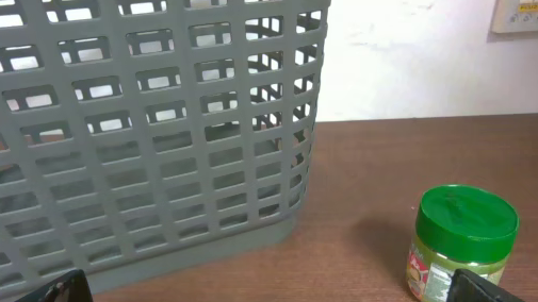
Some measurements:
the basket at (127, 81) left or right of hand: left
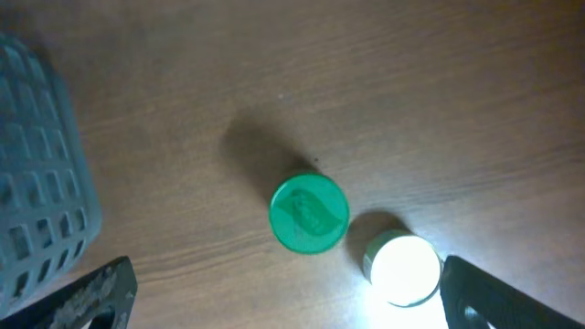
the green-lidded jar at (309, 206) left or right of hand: right
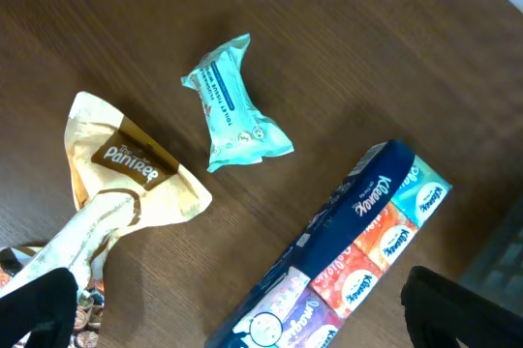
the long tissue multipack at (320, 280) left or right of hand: right
